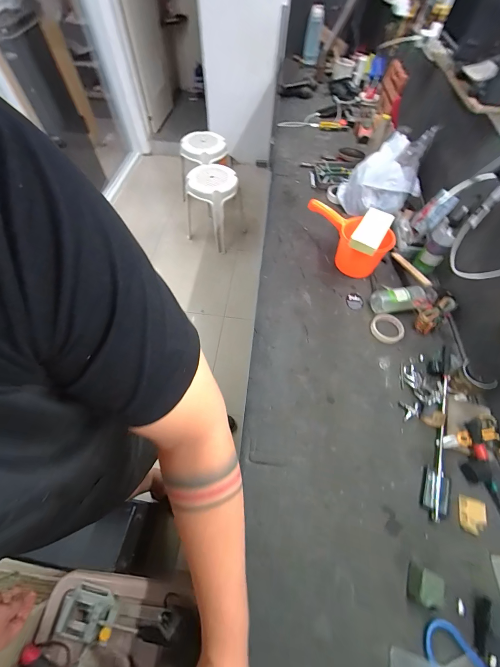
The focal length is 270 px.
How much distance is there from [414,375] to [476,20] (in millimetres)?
859

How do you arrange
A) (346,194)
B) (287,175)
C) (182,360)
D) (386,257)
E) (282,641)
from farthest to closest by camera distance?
1. (287,175)
2. (346,194)
3. (386,257)
4. (282,641)
5. (182,360)

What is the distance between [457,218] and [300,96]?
1.502m

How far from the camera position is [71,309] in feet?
0.488

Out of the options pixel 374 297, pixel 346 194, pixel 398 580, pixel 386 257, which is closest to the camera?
pixel 398 580

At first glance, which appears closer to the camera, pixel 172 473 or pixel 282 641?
pixel 172 473

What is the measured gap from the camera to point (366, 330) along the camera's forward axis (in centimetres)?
76.9

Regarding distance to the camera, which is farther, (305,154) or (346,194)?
(305,154)

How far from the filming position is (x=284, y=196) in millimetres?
1107

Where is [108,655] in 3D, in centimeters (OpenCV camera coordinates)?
(-35.6, 80.9, 67.2)

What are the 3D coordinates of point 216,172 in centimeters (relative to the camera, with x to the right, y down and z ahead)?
(-21.4, -103.7, 172.5)

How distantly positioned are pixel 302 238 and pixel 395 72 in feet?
3.527

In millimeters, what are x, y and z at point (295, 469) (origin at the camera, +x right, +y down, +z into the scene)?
(99, 301, 589)

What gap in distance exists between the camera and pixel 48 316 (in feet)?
0.462

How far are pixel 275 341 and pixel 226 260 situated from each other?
5.257 ft

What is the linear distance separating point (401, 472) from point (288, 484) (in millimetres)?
247

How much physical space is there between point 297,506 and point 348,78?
216.4cm

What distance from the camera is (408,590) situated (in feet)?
1.578

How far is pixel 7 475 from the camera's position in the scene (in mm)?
170

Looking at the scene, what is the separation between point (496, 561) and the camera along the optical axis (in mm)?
504

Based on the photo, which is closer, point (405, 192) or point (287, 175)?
point (405, 192)

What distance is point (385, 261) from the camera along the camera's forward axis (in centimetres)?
90.9

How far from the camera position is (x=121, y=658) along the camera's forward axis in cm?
67.8
